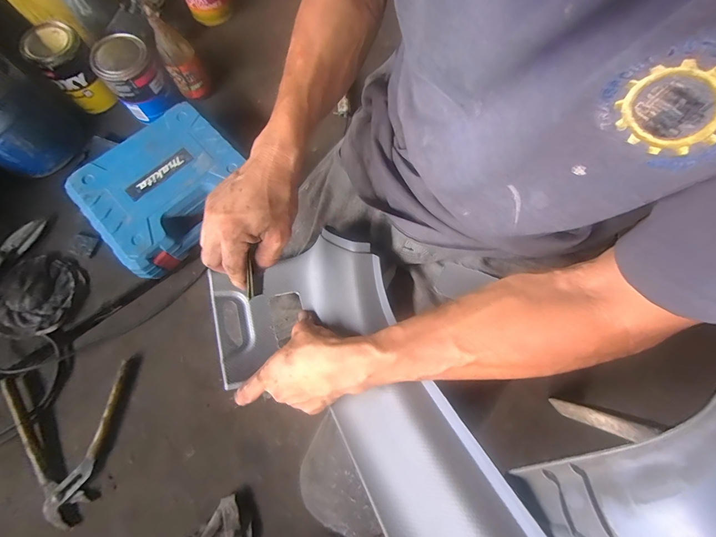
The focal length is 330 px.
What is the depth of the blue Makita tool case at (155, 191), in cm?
62.0
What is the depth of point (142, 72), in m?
0.607
